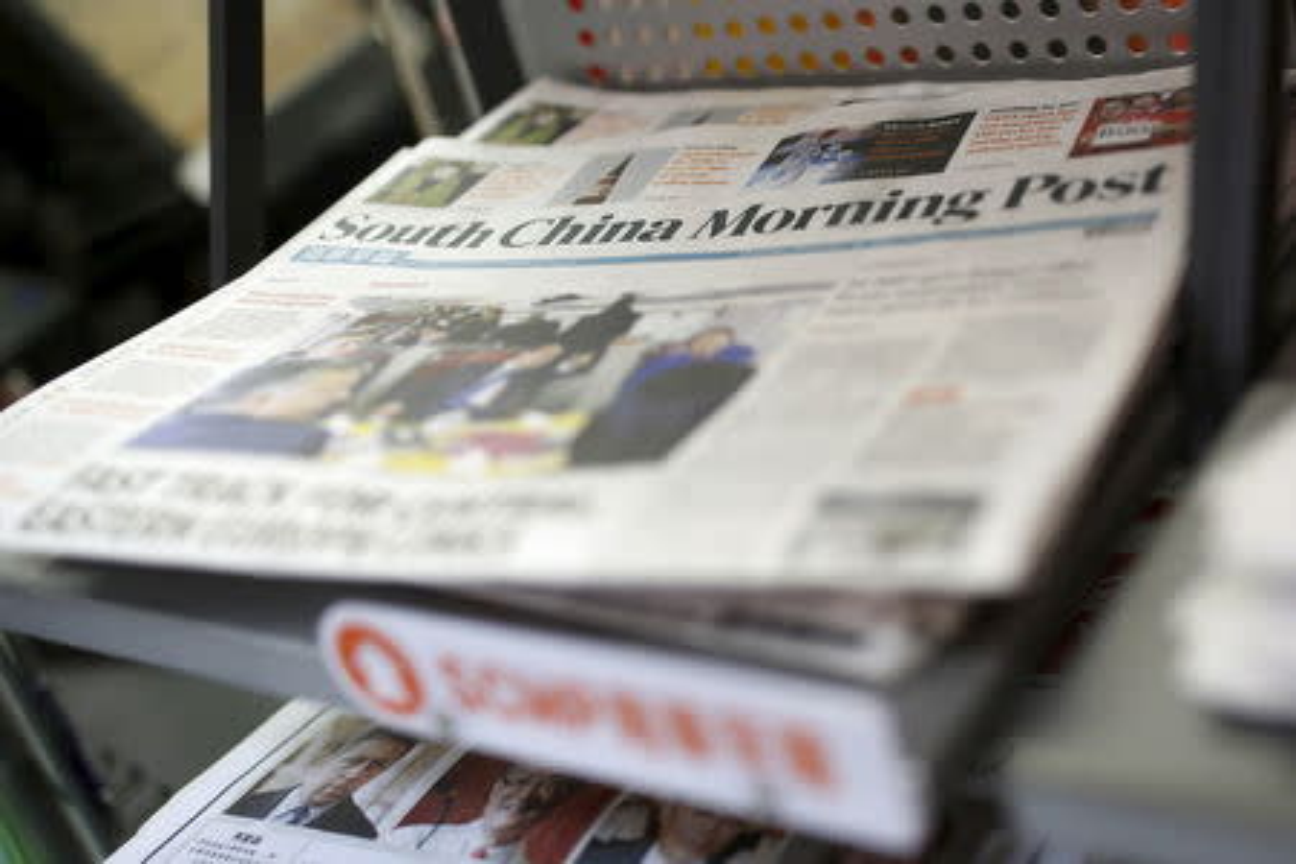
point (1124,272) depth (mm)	784
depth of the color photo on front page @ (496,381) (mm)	832
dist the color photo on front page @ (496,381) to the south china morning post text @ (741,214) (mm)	131
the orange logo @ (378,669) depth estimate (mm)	769
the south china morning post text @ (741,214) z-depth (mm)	914
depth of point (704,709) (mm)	701
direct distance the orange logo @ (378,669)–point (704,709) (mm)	117
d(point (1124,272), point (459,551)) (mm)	223
